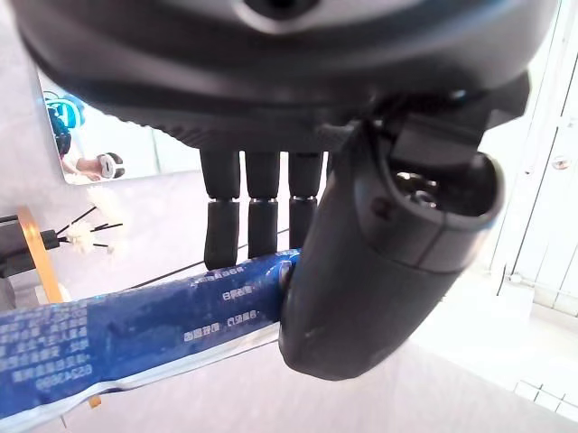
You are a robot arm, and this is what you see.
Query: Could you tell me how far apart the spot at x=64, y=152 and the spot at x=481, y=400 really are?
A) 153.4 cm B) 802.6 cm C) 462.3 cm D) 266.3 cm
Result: A
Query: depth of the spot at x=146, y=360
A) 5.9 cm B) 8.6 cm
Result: B
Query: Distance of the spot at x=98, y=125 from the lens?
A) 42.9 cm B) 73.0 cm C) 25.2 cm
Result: A
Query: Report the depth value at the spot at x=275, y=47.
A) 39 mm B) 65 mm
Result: A
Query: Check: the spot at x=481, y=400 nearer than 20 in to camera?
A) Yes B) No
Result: B
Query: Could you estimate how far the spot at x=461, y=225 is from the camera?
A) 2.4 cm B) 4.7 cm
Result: B
